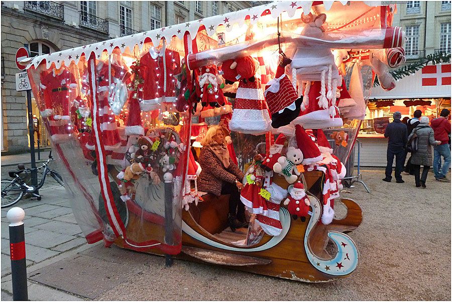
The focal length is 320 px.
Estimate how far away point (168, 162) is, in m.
3.57
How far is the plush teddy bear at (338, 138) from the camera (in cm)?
507.4
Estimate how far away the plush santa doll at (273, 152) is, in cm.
331.8
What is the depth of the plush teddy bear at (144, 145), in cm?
364.6
